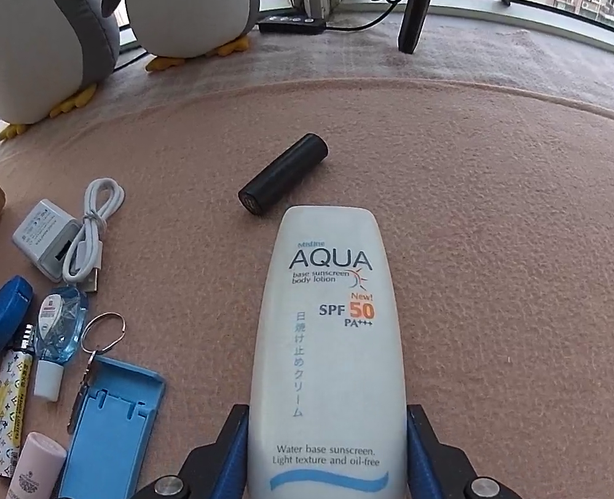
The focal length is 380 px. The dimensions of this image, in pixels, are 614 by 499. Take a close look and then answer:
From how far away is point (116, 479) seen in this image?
11.5cm

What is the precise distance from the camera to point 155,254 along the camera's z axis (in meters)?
0.182

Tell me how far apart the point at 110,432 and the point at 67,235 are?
111 mm

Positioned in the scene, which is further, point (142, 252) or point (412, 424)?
point (142, 252)

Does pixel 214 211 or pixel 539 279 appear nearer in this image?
pixel 539 279

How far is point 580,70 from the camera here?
0.909 feet

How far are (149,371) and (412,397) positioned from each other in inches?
4.02

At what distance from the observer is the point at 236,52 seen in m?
0.323

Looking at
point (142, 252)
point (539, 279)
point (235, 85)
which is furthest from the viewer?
point (235, 85)

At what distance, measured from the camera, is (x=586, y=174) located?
186mm

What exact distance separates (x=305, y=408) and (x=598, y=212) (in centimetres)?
19.1

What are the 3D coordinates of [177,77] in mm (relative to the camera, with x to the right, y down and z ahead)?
(-118, -162, 311)

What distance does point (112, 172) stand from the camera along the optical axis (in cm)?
23.2

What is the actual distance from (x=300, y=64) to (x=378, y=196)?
168 millimetres

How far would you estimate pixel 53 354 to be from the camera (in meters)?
0.144

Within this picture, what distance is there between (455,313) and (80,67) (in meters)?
0.396

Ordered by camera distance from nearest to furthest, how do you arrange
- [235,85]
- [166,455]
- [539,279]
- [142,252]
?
[166,455] → [539,279] → [142,252] → [235,85]

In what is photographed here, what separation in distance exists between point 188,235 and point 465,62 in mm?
260

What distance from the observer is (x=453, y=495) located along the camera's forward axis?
0.064 metres

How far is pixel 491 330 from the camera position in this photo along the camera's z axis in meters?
0.137

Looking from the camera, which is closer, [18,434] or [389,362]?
[389,362]

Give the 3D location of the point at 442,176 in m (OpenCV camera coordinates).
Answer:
(0.071, -0.041, 0.190)

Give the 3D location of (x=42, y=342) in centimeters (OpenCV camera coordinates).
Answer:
(-12.6, 3.7, 14.4)
